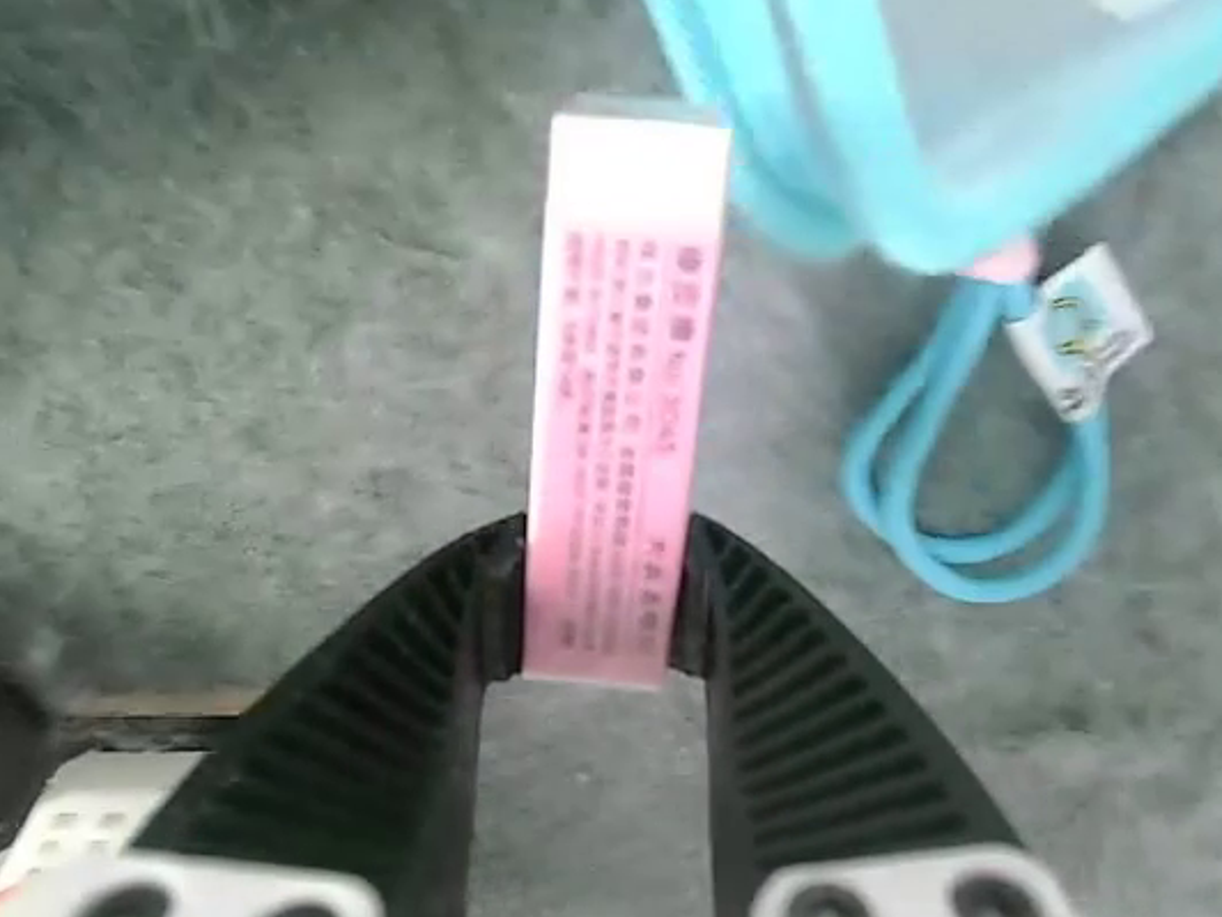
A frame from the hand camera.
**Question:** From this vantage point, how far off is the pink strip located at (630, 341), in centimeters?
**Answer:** 11.0 centimeters from the camera.

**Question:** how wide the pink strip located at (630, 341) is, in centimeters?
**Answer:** 1.8 centimeters, roughly.

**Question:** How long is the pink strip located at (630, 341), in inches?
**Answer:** Probably 2.7 inches.

